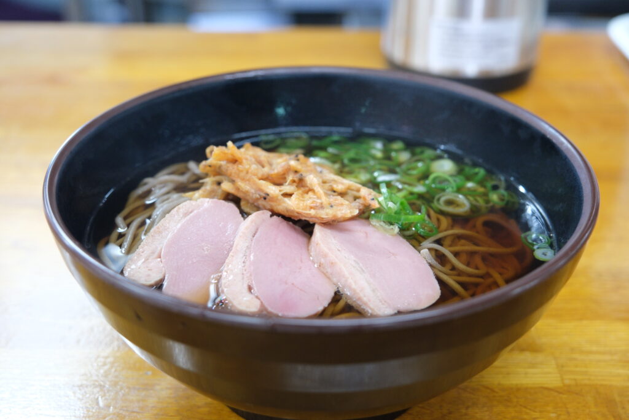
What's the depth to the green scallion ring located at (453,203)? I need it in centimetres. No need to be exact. 38
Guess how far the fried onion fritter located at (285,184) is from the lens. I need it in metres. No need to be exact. 0.36
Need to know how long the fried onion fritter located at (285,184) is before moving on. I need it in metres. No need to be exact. 0.07
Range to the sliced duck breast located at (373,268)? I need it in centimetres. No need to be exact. 32
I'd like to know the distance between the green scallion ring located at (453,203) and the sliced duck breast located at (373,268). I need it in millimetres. 75
